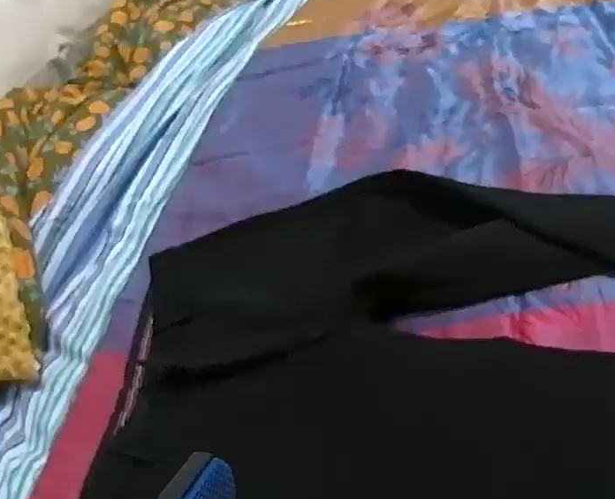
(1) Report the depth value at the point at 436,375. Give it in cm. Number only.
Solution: 37.3
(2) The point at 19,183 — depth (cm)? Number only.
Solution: 72.0
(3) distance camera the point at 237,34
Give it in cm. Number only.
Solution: 106.4
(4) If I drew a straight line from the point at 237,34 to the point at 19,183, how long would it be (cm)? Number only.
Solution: 54.7
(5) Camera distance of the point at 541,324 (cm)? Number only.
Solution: 39.0
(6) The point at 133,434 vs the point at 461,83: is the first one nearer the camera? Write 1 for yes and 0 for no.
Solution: 1
